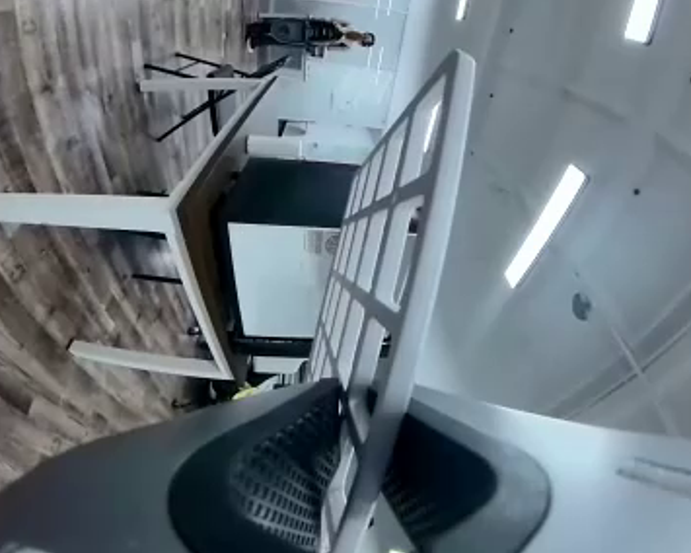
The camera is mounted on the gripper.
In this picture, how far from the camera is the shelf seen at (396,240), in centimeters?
The depth is 10.6 cm.
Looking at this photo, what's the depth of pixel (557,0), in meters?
The camera is 2.028 m from pixel (557,0).
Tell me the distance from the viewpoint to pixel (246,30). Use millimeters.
The camera is 2760 mm from pixel (246,30).
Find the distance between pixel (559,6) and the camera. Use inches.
Approximately 80.3 in.
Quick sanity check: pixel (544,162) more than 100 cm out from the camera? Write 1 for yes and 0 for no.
1
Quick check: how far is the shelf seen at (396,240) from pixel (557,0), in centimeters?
~440.9 cm
